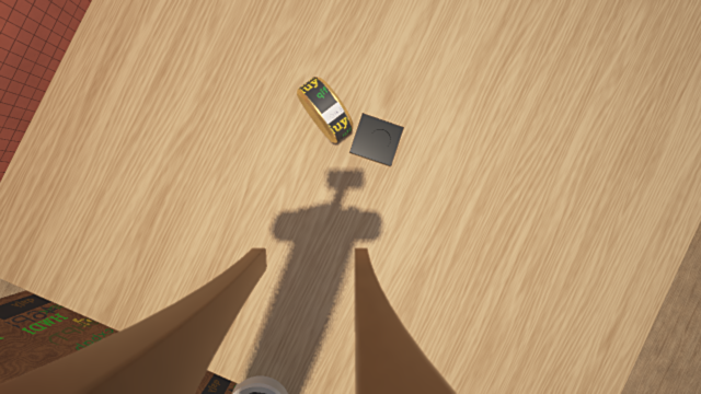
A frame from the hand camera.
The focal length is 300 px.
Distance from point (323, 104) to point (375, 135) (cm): 10.8 centimeters
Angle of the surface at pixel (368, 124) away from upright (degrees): 90 degrees
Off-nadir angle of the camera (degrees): 3 degrees
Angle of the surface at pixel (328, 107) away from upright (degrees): 78 degrees
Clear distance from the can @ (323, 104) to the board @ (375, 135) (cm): 1.3 centimeters
